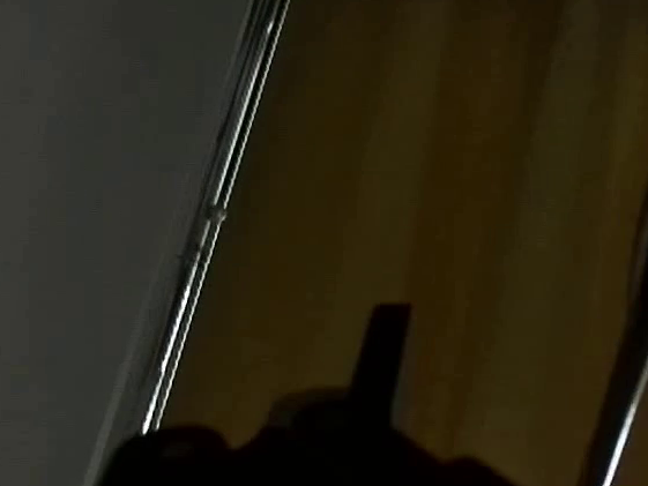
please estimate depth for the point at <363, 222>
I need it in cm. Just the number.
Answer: 121.8
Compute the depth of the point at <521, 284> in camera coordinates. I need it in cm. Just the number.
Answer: 109.7
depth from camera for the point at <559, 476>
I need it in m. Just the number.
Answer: 1.020
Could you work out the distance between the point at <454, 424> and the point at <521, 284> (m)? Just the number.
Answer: 0.202
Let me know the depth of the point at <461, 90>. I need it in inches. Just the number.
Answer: 49.9
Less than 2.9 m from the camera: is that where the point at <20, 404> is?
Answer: yes
